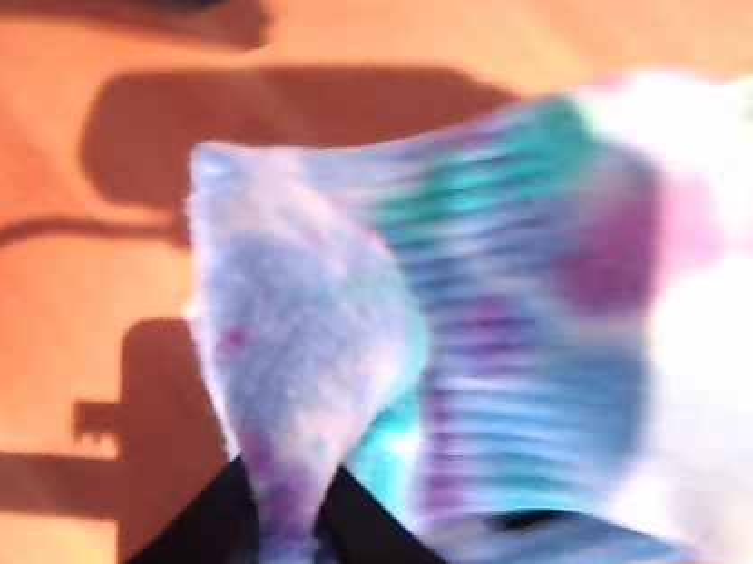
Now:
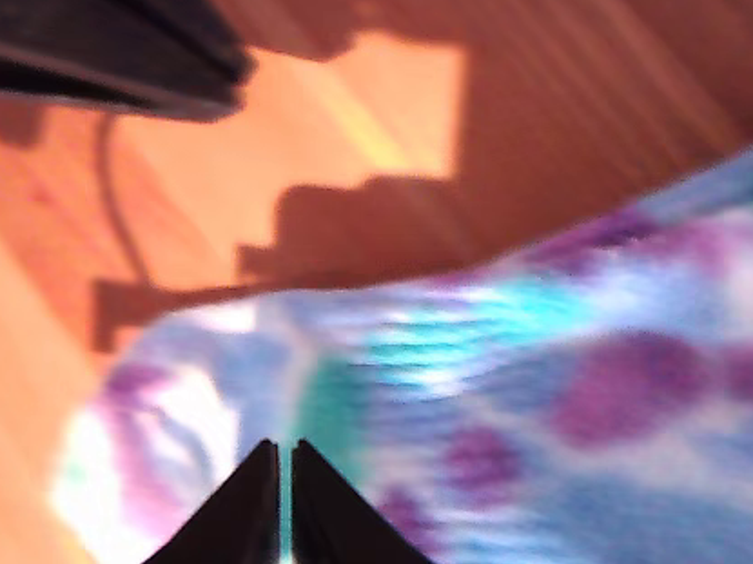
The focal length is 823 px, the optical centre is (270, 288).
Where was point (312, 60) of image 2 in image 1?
[248, 53]
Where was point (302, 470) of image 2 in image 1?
on the gripper
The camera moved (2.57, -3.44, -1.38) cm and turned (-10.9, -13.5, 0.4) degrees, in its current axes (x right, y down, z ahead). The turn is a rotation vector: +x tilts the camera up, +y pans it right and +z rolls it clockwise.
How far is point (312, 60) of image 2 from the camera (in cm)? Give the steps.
Same point in image 1: (248, 53)
Lens distortion: small
Corrected for the turn = (248, 53) rotated by (10.9, 13.5, -0.4) degrees = (449, -137)
Disparity in y = -137 - 60 = -197 px
Pixels from centre = -137 - 288 = -425 px
Depth = (focal length * move down - pixels from centre * move ahead) / disparity = (823 * (-3.44) - (-425) * (-1.38)) / (-197) = (-2831.12 - 586.5) / (-197) = -3417.62 / (-197) = 17.3 cm
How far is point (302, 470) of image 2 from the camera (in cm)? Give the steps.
Same point in image 1: it moves with the camera, so can't triangulate
Depth by eye ~ 11.6 cm
